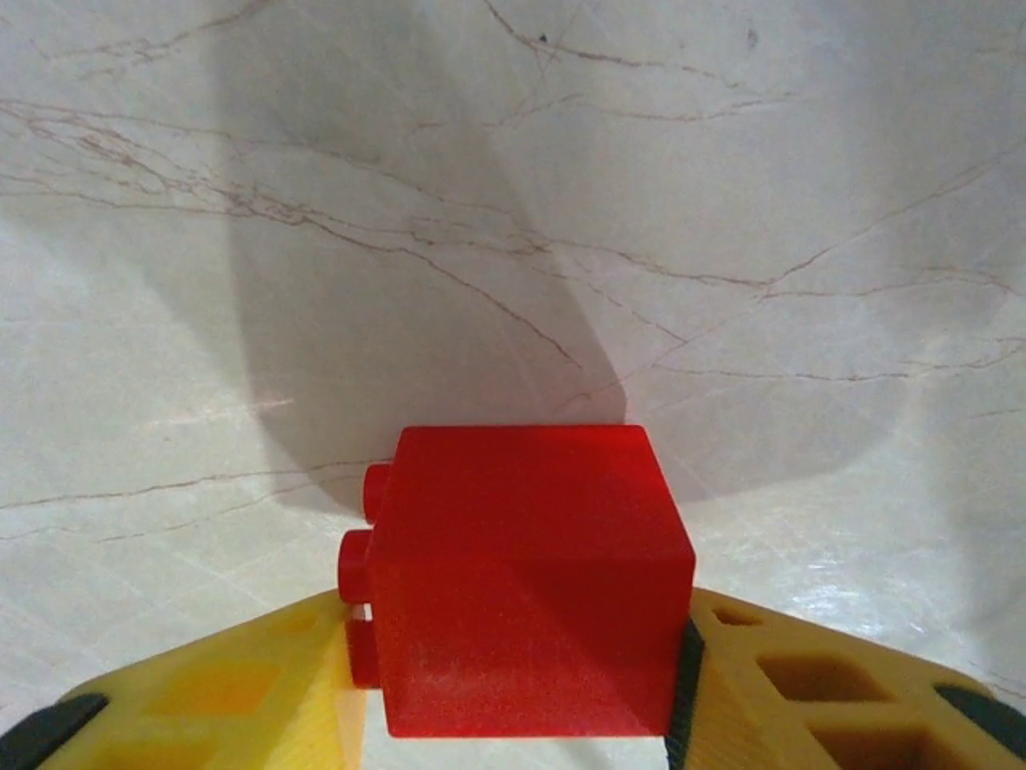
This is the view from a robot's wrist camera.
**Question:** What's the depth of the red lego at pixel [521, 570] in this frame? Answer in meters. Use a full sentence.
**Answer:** From the lens, the red lego at pixel [521, 570] is about 0.075 meters away.

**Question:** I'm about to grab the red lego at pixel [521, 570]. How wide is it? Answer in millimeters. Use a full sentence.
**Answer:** The estimated width of the red lego at pixel [521, 570] is 44 millimeters.

